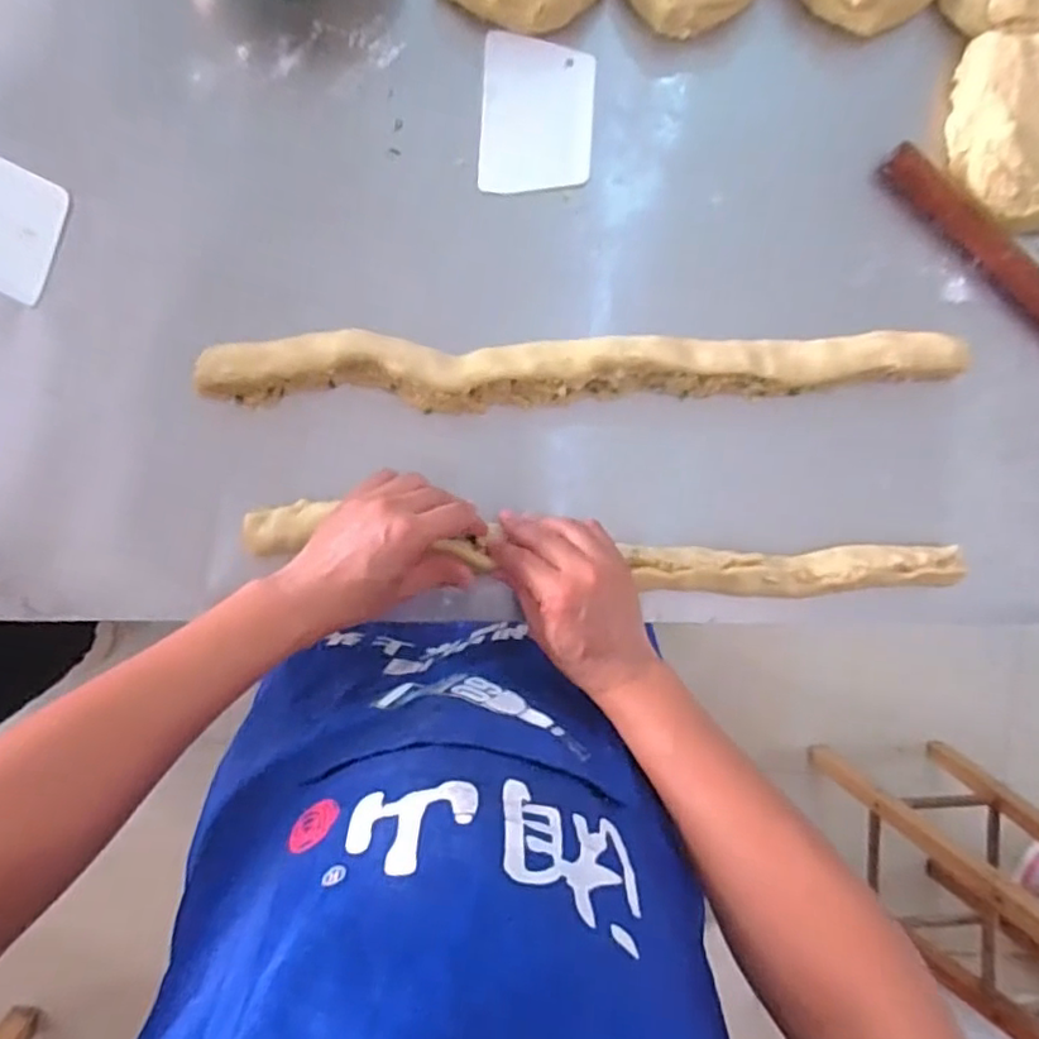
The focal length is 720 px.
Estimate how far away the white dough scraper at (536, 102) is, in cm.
60.7
